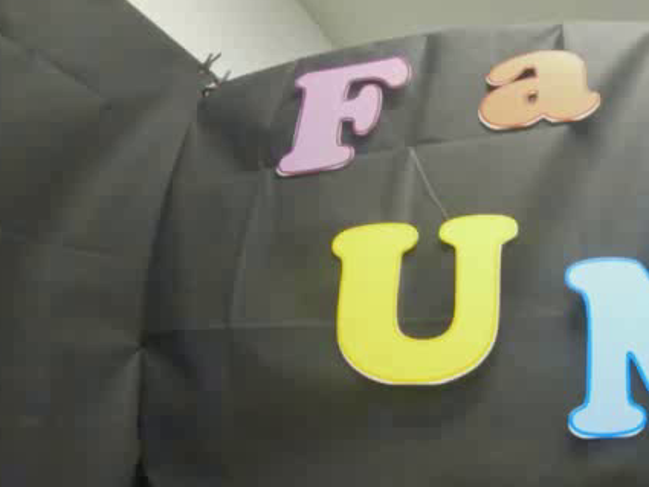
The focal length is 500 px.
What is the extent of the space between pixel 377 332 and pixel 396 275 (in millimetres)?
111

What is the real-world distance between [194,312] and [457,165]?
615 millimetres

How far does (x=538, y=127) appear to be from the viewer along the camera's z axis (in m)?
0.827

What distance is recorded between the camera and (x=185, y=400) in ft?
3.121

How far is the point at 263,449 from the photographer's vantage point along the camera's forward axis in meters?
0.832

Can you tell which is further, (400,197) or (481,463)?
(400,197)

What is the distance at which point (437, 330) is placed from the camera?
2.540 feet

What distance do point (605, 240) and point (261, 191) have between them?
0.692m

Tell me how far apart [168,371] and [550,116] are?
0.945 metres

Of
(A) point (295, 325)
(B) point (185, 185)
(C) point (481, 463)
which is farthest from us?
(B) point (185, 185)

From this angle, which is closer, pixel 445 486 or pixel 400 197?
pixel 445 486

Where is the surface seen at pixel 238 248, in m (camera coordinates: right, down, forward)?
(-0.180, 0.003, 1.021)

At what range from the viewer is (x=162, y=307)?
1065mm

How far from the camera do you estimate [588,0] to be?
142.0cm

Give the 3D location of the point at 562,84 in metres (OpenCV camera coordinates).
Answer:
(0.418, -0.381, 0.847)

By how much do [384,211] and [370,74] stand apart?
0.412m

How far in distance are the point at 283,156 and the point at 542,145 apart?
0.539 metres

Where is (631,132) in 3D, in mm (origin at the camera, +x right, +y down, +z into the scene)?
(509, -261, 738)

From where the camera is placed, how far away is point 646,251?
2.134 ft

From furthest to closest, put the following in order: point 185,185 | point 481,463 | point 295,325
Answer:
1. point 185,185
2. point 295,325
3. point 481,463

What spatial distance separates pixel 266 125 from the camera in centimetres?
114.1

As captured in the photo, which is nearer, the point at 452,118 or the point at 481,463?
the point at 481,463

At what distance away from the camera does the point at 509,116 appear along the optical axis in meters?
0.860
